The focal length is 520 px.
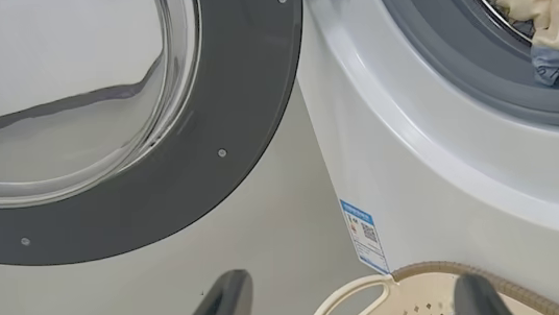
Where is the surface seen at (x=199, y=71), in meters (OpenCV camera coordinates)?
(-0.066, -0.071, 0.449)

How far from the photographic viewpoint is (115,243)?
51.6 centimetres

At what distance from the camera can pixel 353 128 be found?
0.52 meters

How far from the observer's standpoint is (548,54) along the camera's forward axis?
33.9 centimetres

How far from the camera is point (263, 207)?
0.91 m

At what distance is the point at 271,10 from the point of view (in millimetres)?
444

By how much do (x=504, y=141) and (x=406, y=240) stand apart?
7.77 inches

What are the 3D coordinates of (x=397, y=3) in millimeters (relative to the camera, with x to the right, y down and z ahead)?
(95, -122, 409)

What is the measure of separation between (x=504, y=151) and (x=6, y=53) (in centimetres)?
38.9

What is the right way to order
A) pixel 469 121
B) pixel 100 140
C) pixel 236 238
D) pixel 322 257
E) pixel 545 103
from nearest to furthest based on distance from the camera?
1. pixel 545 103
2. pixel 469 121
3. pixel 100 140
4. pixel 322 257
5. pixel 236 238

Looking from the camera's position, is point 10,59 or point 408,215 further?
point 408,215

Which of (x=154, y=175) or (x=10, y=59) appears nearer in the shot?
(x=10, y=59)

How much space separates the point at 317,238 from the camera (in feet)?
2.55

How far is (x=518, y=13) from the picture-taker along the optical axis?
14.96 inches

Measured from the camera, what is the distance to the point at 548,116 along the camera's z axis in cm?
33.7

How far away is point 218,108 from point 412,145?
178 mm

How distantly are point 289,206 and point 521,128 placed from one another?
557 millimetres
